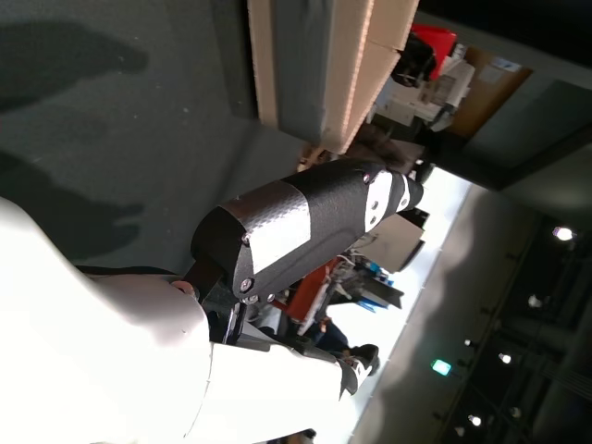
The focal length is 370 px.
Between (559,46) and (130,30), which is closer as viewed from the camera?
(130,30)

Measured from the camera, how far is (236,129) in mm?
340

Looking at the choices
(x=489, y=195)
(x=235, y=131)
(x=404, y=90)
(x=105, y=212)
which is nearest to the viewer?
(x=105, y=212)

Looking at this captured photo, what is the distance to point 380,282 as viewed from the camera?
2275mm

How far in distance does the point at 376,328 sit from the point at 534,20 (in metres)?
4.433

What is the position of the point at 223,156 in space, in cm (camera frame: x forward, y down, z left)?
(34.3, -6.3, 7.1)

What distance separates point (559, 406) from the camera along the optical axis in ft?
13.551

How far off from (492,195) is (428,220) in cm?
95.3

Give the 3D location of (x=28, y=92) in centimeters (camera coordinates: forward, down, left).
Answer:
(15.0, -5.5, 11.3)

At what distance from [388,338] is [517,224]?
2567mm

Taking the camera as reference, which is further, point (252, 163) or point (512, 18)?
point (512, 18)

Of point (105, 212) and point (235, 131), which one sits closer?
point (105, 212)

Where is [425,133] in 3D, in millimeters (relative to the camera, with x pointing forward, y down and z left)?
(5230, -1304, -1812)

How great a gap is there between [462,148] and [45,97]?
222.92 inches

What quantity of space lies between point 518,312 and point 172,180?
19.531ft

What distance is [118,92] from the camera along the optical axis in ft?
0.633

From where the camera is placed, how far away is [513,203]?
17.135 ft

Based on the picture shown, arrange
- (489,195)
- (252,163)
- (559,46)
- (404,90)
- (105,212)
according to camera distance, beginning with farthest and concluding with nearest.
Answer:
(489,195) → (404,90) → (559,46) → (252,163) → (105,212)

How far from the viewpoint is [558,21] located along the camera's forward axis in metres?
2.629

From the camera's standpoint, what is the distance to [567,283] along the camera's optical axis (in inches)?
180.24

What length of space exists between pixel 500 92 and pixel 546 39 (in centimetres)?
141.4

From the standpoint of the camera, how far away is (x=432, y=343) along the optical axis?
558.9 cm

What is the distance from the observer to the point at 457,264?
5444 millimetres
